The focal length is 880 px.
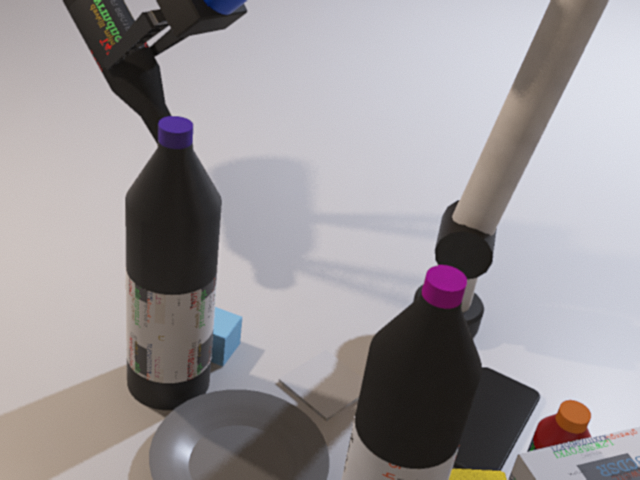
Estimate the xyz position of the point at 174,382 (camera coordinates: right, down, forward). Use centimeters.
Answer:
(-14.7, 14.4, 88.6)

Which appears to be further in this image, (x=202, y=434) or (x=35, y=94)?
(x=35, y=94)

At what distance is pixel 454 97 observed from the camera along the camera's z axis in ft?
5.227

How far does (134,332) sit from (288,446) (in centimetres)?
19.1

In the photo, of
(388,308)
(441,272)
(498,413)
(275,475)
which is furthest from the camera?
(388,308)

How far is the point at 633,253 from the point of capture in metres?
1.251

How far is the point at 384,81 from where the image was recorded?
1.612 metres

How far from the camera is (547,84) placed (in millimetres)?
856

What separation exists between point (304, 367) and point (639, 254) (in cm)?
55.8

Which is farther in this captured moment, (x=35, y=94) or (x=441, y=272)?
(x=35, y=94)

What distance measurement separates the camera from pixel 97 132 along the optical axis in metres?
1.342

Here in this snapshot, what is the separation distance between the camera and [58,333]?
98.0 cm

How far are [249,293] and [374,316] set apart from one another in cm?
15.5

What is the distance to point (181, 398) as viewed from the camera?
35.58 inches

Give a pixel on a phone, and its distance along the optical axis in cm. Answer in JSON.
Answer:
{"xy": [495, 421], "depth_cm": 94.1}

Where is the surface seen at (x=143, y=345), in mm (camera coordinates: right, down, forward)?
(-173, 103, 862)

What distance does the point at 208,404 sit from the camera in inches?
35.56

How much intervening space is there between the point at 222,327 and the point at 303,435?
0.503 feet
